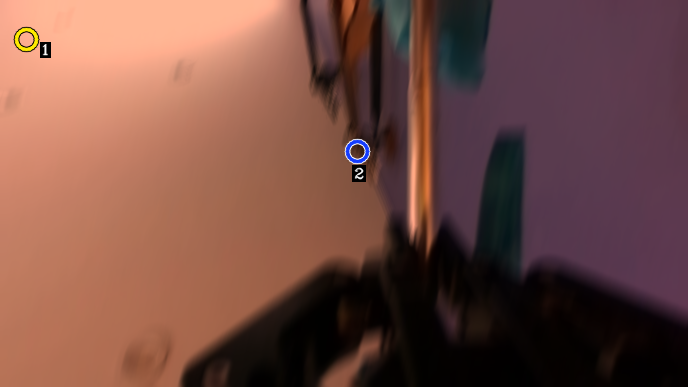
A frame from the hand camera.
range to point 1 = 2.28 m.
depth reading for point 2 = 1.04 m.
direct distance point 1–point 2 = 2.39 m.
